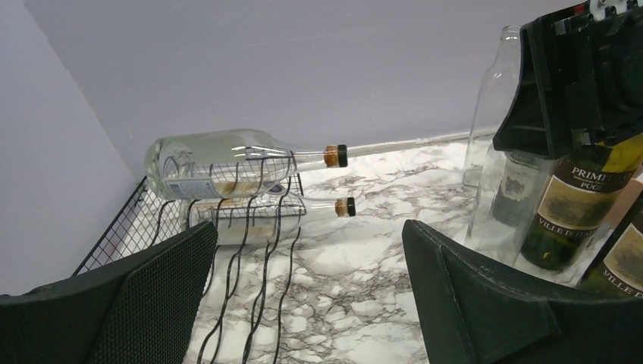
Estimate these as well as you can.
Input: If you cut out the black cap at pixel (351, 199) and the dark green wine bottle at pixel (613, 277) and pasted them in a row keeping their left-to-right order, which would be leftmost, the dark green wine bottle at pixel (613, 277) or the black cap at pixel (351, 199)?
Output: the black cap
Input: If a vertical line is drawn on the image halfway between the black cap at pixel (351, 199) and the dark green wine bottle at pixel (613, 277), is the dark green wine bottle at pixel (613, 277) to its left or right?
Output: right
